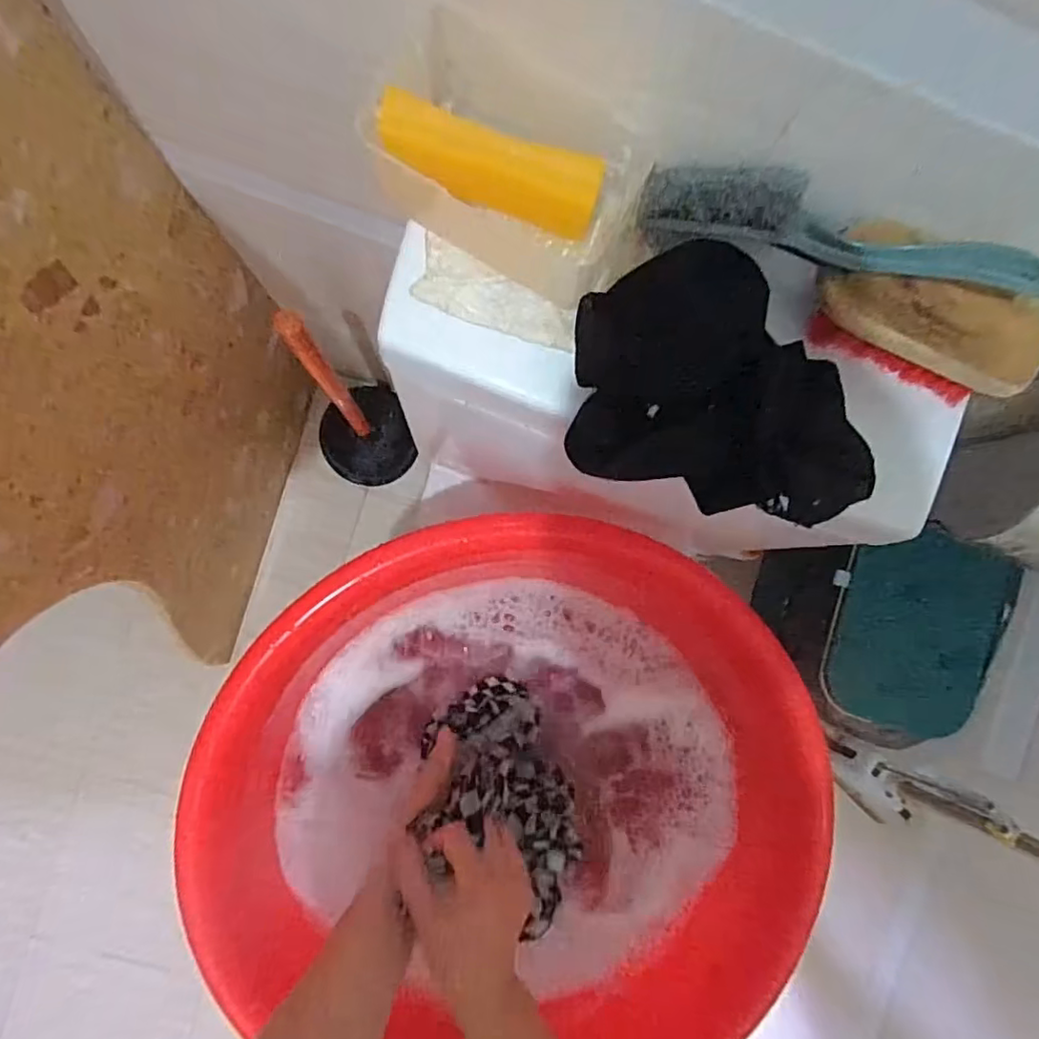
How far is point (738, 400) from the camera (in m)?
0.31
